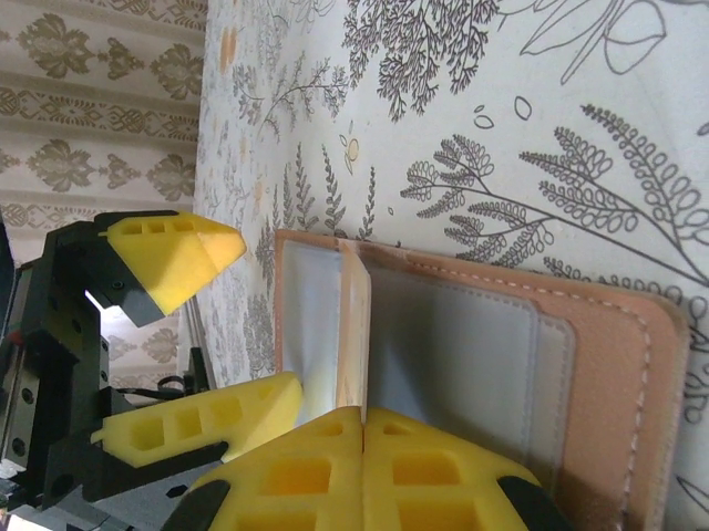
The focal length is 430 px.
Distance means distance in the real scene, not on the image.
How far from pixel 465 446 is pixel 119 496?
9.9 centimetres

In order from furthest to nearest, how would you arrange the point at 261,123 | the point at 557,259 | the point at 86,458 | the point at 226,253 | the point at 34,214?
the point at 34,214, the point at 261,123, the point at 226,253, the point at 86,458, the point at 557,259

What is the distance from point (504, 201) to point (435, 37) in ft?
0.161

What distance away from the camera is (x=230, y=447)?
13.0 centimetres

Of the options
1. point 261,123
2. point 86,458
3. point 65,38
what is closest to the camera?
point 86,458

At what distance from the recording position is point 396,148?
12.0cm

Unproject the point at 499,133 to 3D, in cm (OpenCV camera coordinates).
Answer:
(2.8, -2.6, 8.6)

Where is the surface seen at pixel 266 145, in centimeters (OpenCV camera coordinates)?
(-5.1, -6.7, 24.2)

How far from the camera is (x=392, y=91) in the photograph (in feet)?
0.401

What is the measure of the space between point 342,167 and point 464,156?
0.211 ft

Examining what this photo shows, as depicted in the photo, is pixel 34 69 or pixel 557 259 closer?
pixel 557 259

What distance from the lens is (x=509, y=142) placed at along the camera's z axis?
8.4 cm

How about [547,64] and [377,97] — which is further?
[377,97]

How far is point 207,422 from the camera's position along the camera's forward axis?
13.5 cm

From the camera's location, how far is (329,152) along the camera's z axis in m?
0.162

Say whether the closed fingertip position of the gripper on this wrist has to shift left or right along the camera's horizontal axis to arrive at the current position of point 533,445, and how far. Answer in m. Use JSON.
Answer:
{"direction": "right", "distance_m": 0.030}

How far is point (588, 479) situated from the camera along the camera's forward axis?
0.221ft

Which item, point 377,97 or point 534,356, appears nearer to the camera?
point 534,356

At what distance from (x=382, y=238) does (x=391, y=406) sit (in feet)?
0.156

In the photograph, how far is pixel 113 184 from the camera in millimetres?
587

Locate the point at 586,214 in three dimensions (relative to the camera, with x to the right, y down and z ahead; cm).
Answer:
(3.7, -0.8, 6.9)

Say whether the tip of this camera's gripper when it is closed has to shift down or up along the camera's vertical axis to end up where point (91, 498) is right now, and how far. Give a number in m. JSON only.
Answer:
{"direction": "down", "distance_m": 0.027}

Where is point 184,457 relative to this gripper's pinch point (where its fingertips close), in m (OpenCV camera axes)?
(-0.052, 0.020, 0.032)

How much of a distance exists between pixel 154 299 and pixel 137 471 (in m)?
0.124

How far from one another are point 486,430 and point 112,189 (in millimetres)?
635

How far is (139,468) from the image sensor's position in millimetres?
121

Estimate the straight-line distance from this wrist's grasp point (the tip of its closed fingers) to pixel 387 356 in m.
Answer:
0.032
